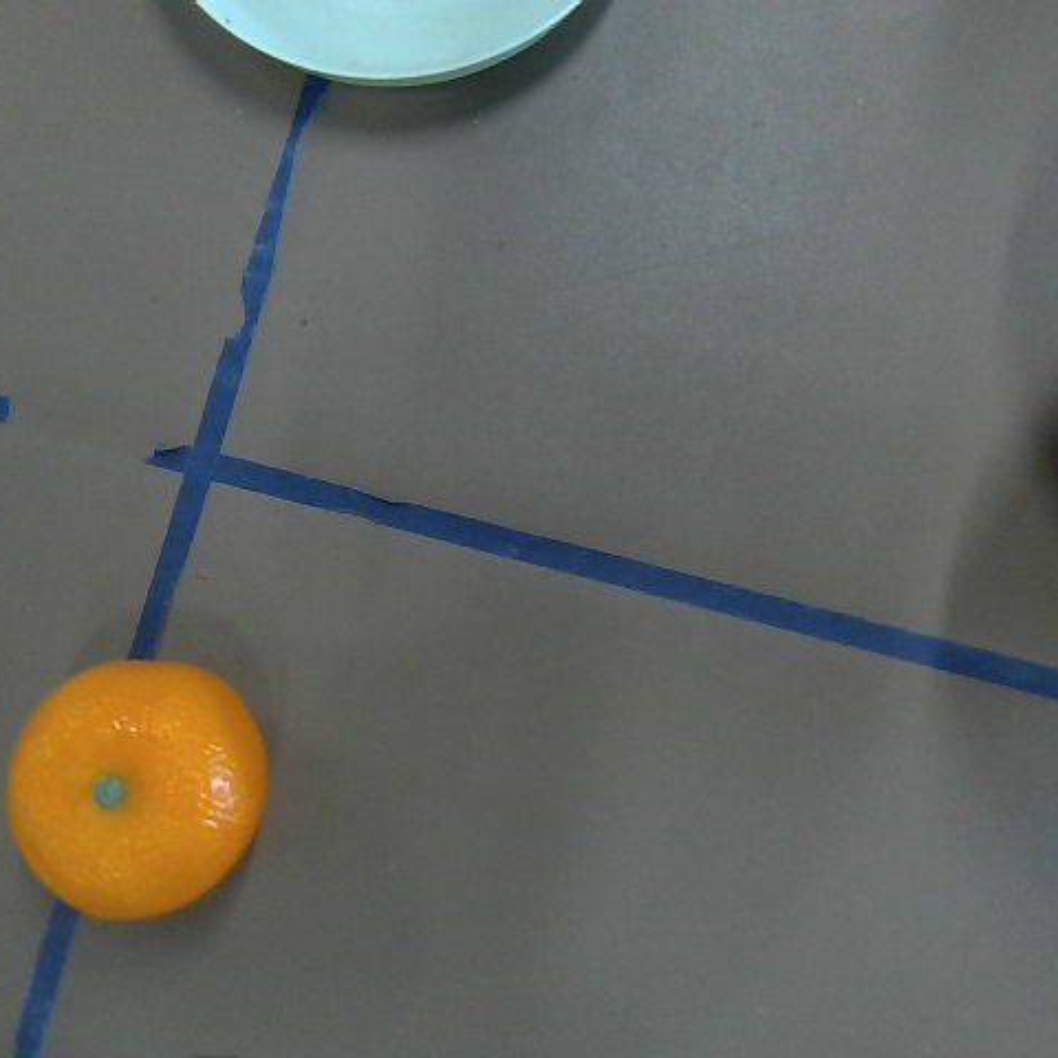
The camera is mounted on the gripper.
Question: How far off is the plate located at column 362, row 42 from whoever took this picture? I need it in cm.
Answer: 36.1

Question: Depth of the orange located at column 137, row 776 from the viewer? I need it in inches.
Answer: 11.4

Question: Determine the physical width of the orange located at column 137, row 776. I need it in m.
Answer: 0.073

